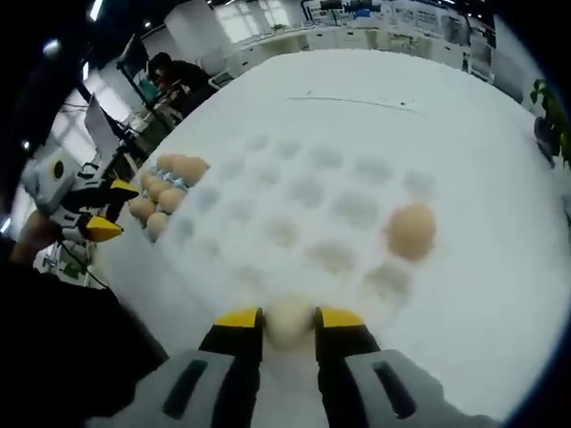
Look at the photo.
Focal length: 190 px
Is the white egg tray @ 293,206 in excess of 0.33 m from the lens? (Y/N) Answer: N
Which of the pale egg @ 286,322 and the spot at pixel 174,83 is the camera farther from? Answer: the spot at pixel 174,83
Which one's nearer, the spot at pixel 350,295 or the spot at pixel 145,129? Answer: the spot at pixel 350,295
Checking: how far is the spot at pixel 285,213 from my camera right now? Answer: around 0.17 m
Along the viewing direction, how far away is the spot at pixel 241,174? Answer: around 0.22 m
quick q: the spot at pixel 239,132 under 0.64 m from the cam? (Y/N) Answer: Y
